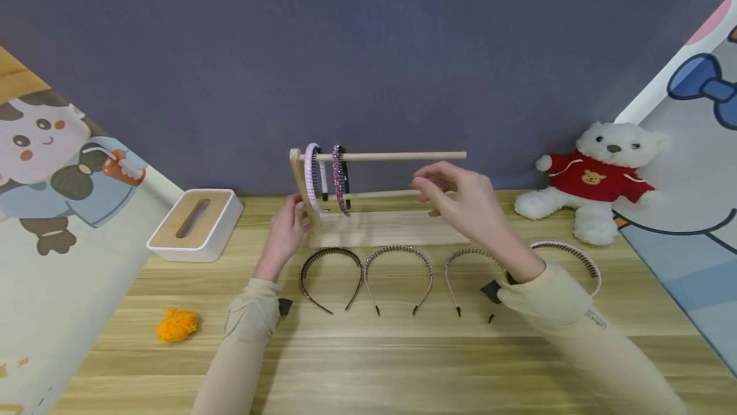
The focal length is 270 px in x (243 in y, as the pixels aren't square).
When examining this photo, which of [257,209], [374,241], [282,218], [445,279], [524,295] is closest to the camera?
[524,295]

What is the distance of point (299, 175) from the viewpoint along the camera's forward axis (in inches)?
16.25

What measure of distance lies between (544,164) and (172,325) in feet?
2.611

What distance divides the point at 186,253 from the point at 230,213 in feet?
0.407

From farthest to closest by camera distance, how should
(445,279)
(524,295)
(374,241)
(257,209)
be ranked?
(257,209)
(374,241)
(445,279)
(524,295)

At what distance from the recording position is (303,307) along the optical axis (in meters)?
0.481

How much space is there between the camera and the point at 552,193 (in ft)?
1.893

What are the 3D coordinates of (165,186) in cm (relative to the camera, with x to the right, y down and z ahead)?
(-46.5, -5.5, 62.4)

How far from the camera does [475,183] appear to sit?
307 millimetres

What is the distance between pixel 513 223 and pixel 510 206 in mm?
55

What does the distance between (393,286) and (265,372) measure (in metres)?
0.255

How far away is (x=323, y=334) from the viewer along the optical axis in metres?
0.454

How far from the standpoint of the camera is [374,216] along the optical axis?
61.5 centimetres

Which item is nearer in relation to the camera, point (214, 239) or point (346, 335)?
point (346, 335)

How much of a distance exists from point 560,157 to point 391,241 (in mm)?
413

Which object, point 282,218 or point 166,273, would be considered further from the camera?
point 166,273

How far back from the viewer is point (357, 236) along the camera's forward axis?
57.6cm

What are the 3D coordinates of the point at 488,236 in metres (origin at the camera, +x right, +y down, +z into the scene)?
(0.135, 0.036, 0.296)

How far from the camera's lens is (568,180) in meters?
0.585

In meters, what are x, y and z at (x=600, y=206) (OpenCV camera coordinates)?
(0.485, -0.003, 0.556)

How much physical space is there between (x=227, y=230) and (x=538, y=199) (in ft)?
2.215

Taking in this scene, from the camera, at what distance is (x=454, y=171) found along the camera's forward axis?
320 mm

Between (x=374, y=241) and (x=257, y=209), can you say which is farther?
(x=257, y=209)
